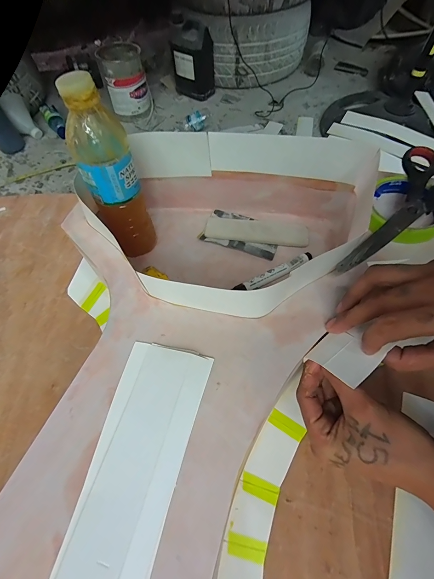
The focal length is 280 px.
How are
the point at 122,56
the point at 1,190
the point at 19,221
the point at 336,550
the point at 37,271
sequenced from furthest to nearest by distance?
the point at 122,56 > the point at 1,190 > the point at 19,221 > the point at 37,271 > the point at 336,550

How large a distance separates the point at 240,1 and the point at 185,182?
109.5cm

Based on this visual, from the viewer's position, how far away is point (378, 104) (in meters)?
0.997

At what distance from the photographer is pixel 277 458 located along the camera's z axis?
1.059ft

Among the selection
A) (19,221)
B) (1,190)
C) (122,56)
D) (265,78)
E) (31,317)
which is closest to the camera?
(31,317)

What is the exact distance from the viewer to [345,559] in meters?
0.279

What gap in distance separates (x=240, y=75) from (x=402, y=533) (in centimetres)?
146.9

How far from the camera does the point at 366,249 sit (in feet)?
0.918

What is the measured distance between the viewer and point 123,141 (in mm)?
288

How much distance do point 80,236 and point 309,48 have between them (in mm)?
1679

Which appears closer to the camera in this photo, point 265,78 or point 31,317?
point 31,317

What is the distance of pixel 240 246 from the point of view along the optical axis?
415 mm

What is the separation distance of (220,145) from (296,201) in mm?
140

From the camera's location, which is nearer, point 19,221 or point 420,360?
point 420,360

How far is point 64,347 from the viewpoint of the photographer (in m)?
0.400

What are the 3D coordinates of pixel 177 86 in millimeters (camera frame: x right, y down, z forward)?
(-176, -899, 1227)

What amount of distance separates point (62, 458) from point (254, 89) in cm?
144.1

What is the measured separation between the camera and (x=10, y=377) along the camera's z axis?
1.253 feet

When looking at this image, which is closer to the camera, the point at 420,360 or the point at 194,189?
the point at 420,360

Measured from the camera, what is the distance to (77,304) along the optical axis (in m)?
0.436

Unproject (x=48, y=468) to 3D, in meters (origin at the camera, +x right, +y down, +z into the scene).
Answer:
(-0.128, 0.136, 0.211)

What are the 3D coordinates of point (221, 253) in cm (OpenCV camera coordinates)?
(0.6, -5.2, 40.7)

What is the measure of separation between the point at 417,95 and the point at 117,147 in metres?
1.296
